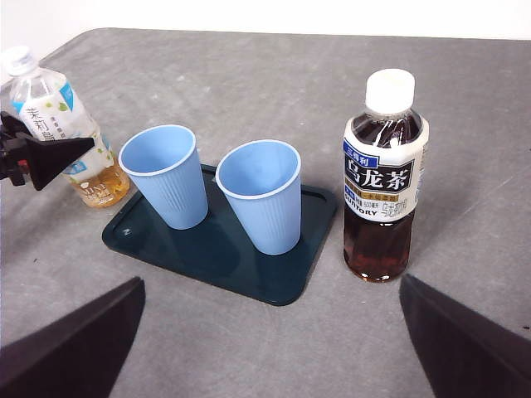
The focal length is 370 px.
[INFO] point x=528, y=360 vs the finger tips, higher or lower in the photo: lower
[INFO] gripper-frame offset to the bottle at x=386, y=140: 8 centimeters to the right / 2 centimeters up / 15 centimeters forward
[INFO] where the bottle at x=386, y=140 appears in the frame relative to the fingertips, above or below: above
